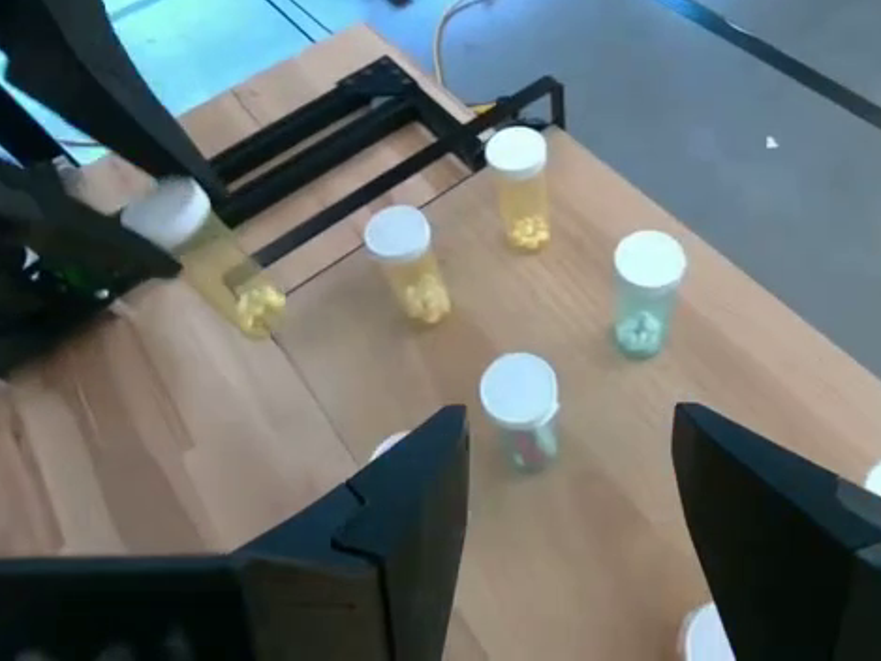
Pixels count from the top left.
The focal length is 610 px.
<question>If I put my fingers on the right side of the white cap @ (517,147), from the camera's view, are they between the white cap @ (517,147) and the yellow medicine bottle @ (170,218)?</question>
<answer>no</answer>
<question>If the image were flipped left-to-right, on which side of the yellow medicine bottle @ (170,218) would the white cap @ (517,147) be, right or left?</question>
<answer>left</answer>
